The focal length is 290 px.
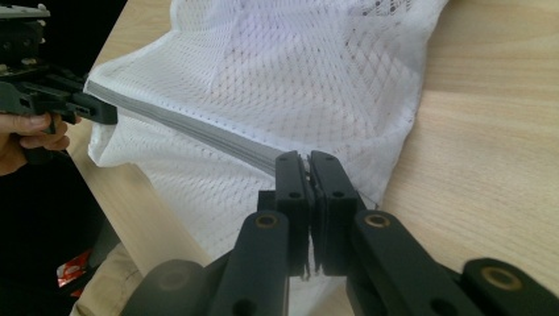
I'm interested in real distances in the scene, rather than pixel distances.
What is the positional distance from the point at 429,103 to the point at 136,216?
0.26 m

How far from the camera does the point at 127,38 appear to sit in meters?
0.45

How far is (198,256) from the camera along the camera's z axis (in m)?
0.21

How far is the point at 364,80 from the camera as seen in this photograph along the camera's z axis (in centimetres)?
15.1

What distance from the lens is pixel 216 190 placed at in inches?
7.47

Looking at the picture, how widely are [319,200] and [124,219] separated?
0.27m

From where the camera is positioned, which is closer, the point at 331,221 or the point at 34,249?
the point at 331,221

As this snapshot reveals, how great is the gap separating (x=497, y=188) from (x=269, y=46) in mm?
155

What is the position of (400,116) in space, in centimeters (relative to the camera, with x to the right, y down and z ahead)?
(5.9, -2.0, 13.9)

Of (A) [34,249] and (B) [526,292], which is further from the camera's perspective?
(A) [34,249]

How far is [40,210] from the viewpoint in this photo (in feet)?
3.62

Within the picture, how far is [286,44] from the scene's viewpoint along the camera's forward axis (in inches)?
7.44

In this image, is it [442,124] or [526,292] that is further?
[442,124]

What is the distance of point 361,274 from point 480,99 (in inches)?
4.33

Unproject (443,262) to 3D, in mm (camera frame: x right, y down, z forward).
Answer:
(70, 44, 120)

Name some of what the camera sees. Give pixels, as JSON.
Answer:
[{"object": "mesh bag", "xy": [297, 73]}]

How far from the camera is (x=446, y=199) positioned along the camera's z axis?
126mm

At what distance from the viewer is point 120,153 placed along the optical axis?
24.4 cm
